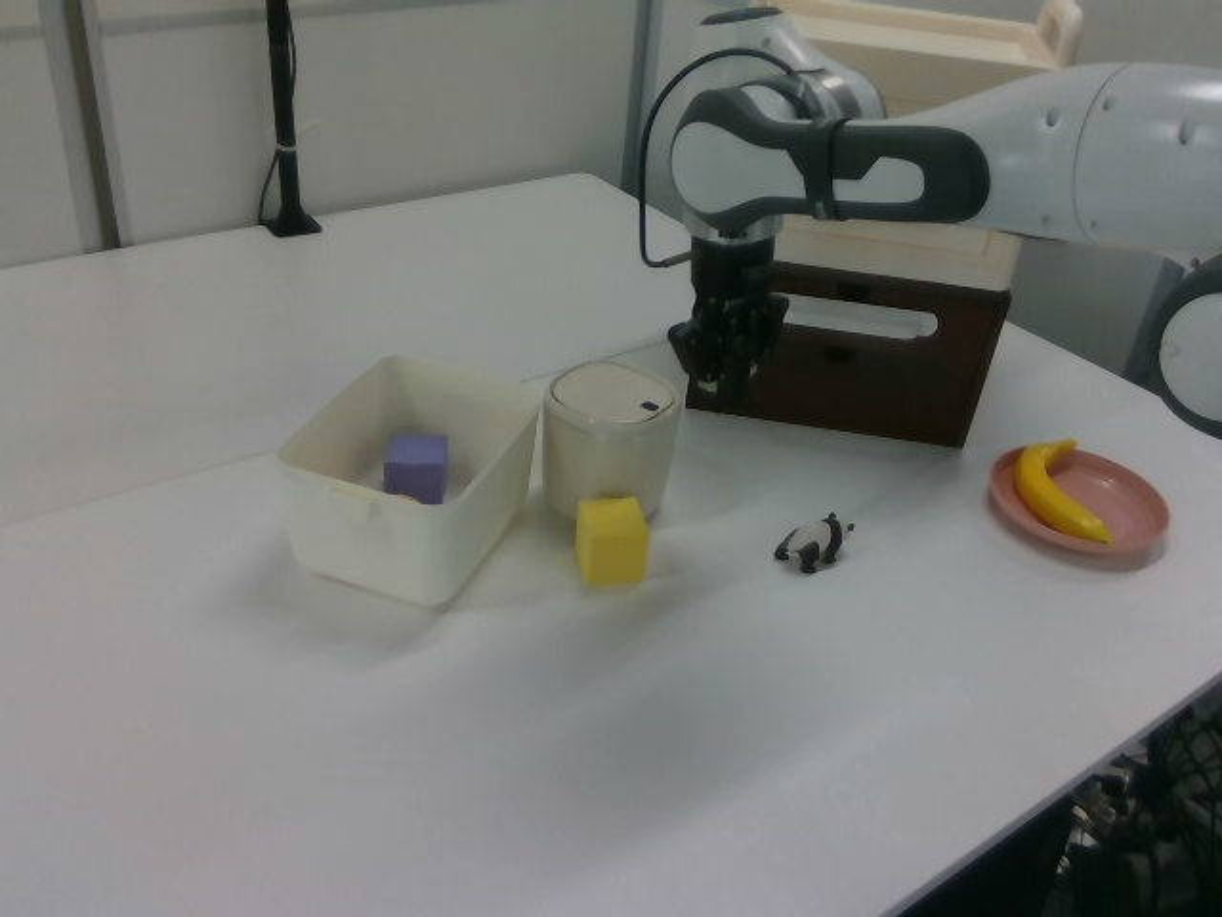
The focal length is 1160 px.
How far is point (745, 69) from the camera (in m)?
0.907
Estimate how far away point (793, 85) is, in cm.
85.5
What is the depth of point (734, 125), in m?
0.813
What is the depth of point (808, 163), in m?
0.778
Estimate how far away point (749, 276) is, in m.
1.008
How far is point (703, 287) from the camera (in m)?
1.025
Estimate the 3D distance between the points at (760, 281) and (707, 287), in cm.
4.7
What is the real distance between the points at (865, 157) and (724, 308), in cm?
30.6
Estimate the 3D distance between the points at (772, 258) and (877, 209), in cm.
26.4
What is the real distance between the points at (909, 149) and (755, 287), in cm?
29.9
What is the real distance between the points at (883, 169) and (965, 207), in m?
0.058
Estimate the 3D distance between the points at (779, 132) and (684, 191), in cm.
9.5
